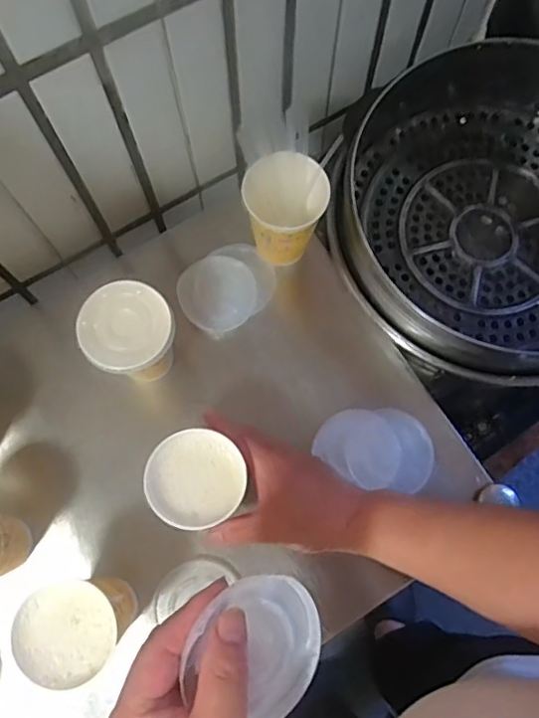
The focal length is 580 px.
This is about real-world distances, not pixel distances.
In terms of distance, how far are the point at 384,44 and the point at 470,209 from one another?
0.203 m

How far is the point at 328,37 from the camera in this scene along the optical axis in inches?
22.43

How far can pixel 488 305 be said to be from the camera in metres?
0.628

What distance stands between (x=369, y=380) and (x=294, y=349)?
0.262ft

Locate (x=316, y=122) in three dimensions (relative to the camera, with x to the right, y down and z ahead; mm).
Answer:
(56, -278, 678)

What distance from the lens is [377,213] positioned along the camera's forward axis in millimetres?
654

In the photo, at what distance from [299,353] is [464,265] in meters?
0.220

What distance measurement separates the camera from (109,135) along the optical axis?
51.5 cm

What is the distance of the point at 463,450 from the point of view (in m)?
0.553

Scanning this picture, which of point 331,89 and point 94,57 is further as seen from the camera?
point 331,89

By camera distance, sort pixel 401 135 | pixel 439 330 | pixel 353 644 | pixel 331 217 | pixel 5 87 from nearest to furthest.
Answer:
1. pixel 5 87
2. pixel 439 330
3. pixel 331 217
4. pixel 401 135
5. pixel 353 644

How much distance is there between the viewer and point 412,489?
1.748 ft

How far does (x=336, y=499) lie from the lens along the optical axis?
0.444 m

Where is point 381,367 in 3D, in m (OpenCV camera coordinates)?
(0.111, 0.008, 0.572)

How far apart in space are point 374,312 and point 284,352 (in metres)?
0.099

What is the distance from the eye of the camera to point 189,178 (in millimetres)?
633

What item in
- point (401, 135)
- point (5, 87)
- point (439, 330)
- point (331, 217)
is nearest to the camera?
point (5, 87)

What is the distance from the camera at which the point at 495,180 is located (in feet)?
2.188

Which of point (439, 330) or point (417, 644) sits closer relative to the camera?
point (439, 330)

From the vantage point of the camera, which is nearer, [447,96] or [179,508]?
[179,508]

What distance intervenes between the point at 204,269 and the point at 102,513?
0.853ft

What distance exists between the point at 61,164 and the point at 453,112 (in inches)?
17.84

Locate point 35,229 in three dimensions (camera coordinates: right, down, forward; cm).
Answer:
(-23.3, -12.9, 57.4)
